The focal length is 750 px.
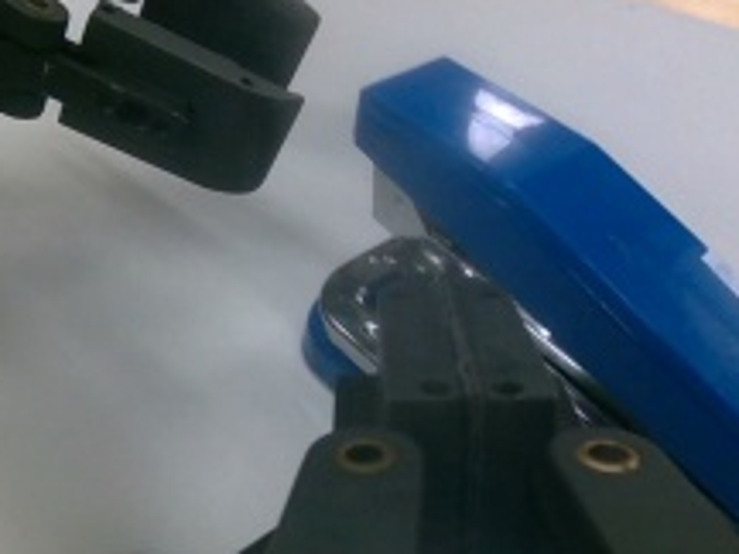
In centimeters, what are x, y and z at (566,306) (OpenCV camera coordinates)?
(3.2, 0.5, 12.0)

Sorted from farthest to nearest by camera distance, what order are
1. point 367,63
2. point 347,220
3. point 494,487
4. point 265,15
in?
point 367,63 → point 347,220 → point 265,15 → point 494,487

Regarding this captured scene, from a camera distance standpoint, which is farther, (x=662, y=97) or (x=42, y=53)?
(x=662, y=97)

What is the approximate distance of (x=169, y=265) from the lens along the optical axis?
198 millimetres

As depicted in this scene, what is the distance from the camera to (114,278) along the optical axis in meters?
0.194

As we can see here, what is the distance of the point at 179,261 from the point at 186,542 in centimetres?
8.3

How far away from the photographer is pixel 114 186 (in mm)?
227

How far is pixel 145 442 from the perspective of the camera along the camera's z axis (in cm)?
15.4

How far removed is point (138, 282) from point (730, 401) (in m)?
0.142

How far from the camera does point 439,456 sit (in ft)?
0.227

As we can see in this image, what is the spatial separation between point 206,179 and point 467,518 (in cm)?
9.2

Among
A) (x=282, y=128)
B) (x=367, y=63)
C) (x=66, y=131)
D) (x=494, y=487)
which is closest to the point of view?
(x=494, y=487)

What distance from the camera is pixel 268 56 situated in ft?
0.607

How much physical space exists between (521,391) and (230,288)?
0.425ft

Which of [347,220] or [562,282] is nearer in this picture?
[562,282]

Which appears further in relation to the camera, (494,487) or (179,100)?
(179,100)

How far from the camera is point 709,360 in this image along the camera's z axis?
0.108 metres

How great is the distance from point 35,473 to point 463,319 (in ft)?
0.353

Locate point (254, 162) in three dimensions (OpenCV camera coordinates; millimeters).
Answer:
(-22, -22, 142)

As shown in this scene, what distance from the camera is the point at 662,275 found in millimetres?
115

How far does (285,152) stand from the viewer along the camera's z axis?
237mm

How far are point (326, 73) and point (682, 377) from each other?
0.203 metres

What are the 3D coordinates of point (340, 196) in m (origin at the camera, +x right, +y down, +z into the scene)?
(-0.008, -0.023, 0.218)
